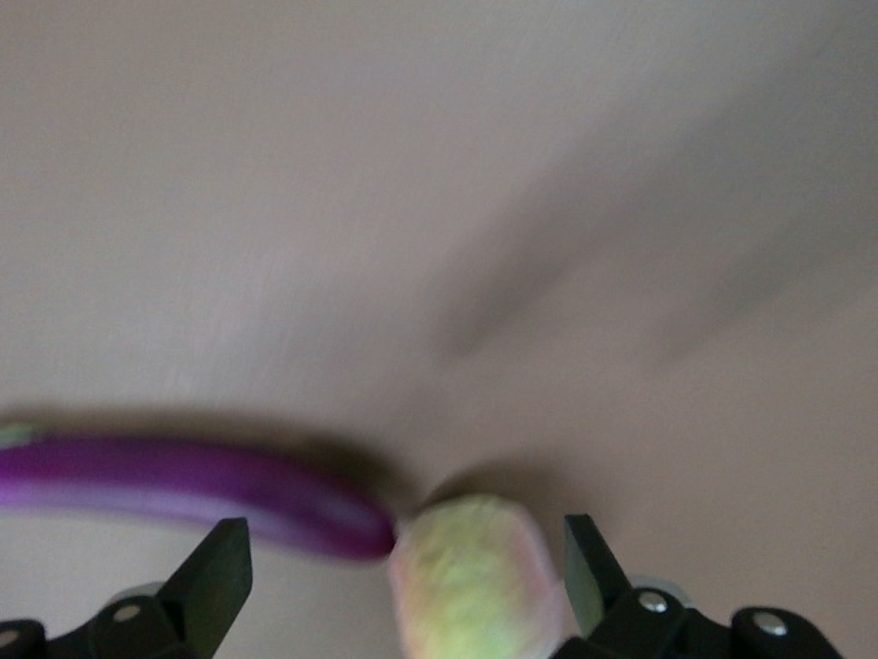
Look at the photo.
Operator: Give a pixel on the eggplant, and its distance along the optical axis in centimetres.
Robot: [191, 481], 24.4 cm
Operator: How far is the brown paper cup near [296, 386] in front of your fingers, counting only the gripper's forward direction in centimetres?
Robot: I'd need a view that shows the brown paper cup, and this one doesn't.
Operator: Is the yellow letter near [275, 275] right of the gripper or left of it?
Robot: I can't tell, because I don't see any yellow letter.
